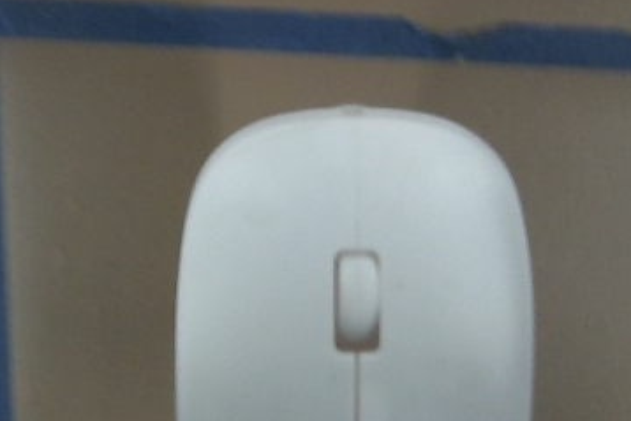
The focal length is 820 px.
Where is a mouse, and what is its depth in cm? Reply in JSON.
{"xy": [356, 314], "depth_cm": 13.4}
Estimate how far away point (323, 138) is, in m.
0.134
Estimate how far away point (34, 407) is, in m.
0.223
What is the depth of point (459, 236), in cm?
13.4
